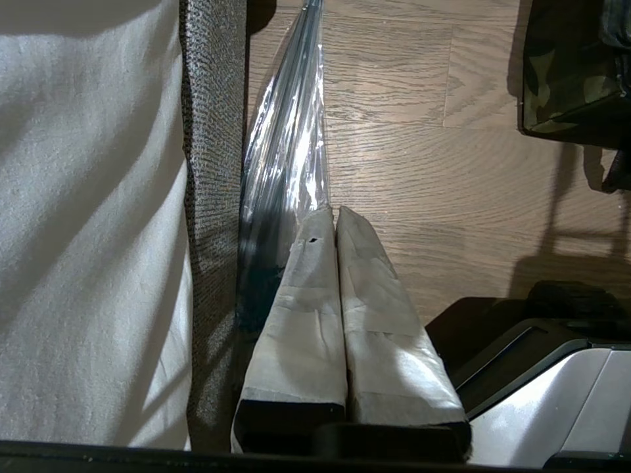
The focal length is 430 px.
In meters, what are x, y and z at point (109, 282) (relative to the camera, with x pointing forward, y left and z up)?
(0.166, 0.083, -0.019)

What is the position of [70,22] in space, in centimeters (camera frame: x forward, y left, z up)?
(12.4, 7.4, 6.4)

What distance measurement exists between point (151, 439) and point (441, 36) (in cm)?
57.2

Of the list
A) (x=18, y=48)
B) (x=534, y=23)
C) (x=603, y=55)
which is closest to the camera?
(x=18, y=48)

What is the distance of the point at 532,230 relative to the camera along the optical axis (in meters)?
0.607

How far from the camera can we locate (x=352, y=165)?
0.590 metres

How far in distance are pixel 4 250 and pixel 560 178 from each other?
0.651 meters

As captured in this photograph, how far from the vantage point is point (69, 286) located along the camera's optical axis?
0.453 ft

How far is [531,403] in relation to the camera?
38.8 cm

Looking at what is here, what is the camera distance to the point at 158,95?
20.2 cm

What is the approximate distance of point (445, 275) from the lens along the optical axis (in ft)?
2.005

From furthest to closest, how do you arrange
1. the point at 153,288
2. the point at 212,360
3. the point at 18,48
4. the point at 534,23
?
the point at 534,23 > the point at 212,360 > the point at 153,288 > the point at 18,48

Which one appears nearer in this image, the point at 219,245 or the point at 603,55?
the point at 219,245

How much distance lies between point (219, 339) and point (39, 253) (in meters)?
0.253

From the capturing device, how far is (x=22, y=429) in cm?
11.3

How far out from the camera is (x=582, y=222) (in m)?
0.607

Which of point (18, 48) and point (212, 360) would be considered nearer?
point (18, 48)

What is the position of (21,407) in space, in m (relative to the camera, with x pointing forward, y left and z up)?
(0.113, 0.082, -0.048)

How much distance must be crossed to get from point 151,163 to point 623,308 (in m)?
0.681

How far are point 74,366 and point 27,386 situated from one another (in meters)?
0.023

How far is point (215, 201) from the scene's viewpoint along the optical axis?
12.99 inches

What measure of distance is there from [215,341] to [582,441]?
1.097 ft

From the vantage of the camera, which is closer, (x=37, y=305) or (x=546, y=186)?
(x=37, y=305)
